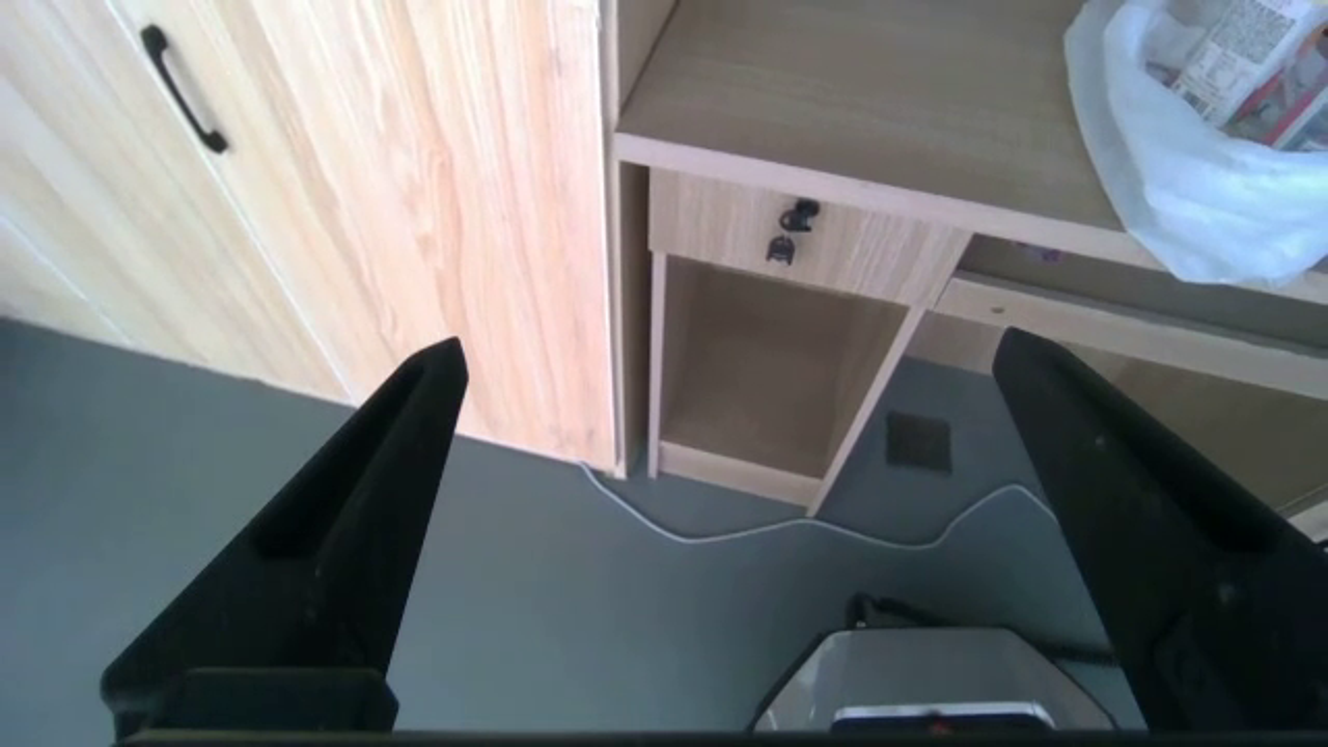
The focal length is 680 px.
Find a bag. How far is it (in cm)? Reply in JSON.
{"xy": [1219, 198], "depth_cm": 41.0}
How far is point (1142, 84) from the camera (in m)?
0.445
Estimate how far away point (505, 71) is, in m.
0.468
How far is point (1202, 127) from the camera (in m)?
0.413
